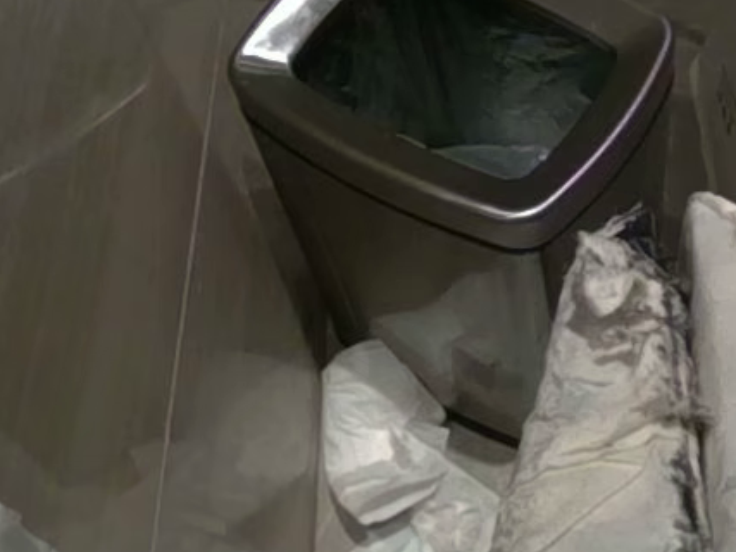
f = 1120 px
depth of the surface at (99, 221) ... 509 millimetres.
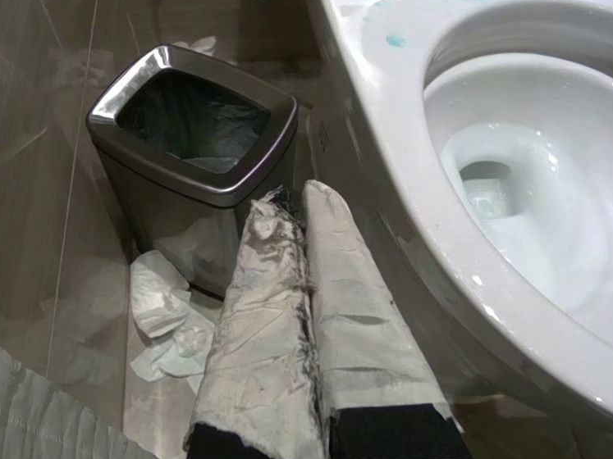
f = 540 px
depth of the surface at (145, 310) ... 757 millimetres.
